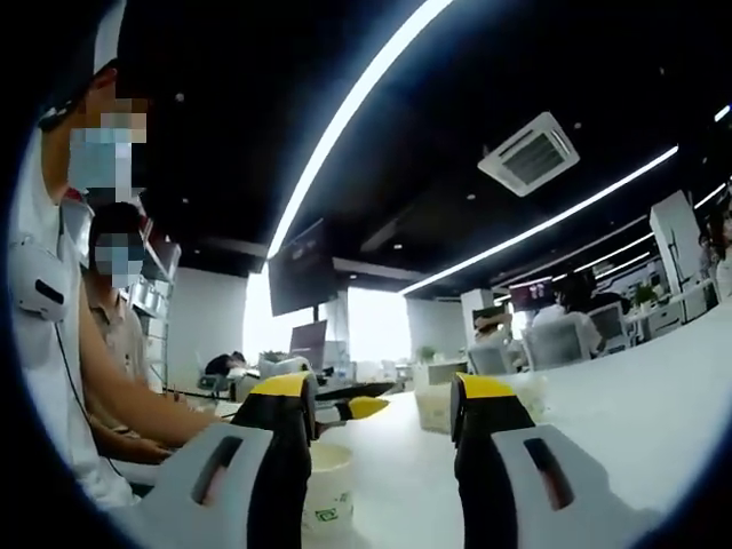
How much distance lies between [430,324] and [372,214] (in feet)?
12.936

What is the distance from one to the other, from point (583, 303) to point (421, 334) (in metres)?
5.271

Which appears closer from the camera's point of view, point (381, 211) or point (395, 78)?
point (395, 78)

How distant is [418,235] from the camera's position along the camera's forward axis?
403.6 centimetres

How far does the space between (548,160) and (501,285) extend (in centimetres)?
498.9

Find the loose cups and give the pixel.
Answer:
[329, 490]

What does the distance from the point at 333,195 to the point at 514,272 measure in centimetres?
497.5

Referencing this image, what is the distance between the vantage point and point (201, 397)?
3013 millimetres

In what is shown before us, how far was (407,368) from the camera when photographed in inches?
170.16

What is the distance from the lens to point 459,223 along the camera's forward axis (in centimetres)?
372.3

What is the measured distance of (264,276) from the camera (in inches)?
189.94

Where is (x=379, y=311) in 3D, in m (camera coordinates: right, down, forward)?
(-0.007, 1.137, 5.932)

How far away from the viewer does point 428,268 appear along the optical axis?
17.442ft

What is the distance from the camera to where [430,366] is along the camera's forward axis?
370.7cm

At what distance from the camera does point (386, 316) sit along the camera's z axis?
596.4 cm

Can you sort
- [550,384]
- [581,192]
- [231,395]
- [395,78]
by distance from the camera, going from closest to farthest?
[550,384]
[395,78]
[231,395]
[581,192]

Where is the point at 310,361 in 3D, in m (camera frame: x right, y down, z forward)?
(-0.306, 0.428, 0.986)

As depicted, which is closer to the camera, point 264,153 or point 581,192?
point 264,153
